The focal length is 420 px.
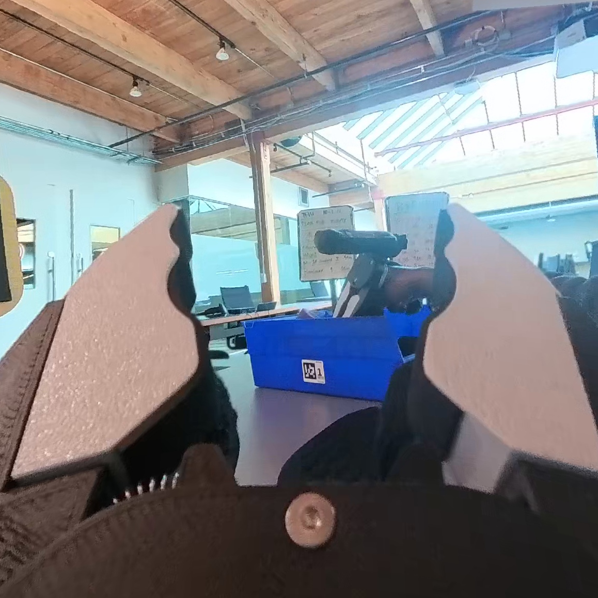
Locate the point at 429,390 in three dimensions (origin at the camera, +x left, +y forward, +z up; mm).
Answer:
(-22, 72, -15)

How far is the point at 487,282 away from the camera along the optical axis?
90 millimetres

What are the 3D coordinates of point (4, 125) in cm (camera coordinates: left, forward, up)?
(307.6, 426.3, 185.7)

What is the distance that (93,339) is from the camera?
82 millimetres

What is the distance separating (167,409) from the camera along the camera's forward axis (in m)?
0.07

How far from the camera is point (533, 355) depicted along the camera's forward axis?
7.5 centimetres

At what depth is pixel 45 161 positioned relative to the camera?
482.2 cm

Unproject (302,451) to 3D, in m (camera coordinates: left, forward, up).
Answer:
(-0.004, 0.339, -0.111)

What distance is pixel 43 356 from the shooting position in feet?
0.26

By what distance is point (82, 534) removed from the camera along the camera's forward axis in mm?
54

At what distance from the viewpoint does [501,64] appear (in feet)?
12.10

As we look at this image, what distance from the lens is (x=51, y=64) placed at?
13.605ft
